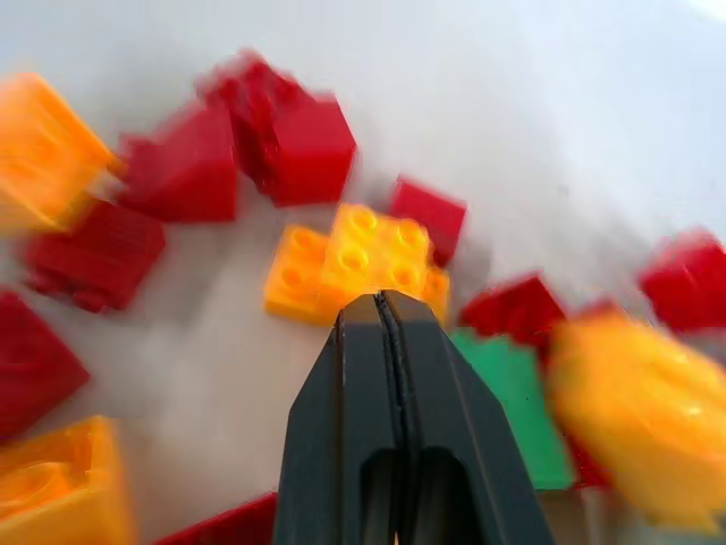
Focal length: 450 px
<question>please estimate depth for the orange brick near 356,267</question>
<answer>The depth is 125 mm.</answer>
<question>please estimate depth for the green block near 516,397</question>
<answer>The depth is 118 mm.</answer>
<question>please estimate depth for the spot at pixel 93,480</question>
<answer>The depth is 86 mm.</answer>
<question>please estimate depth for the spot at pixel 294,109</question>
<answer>The depth is 147 mm.</answer>
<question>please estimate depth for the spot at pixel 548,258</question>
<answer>The depth is 175 mm.</answer>
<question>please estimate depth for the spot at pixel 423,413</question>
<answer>The depth is 61 mm.</answer>
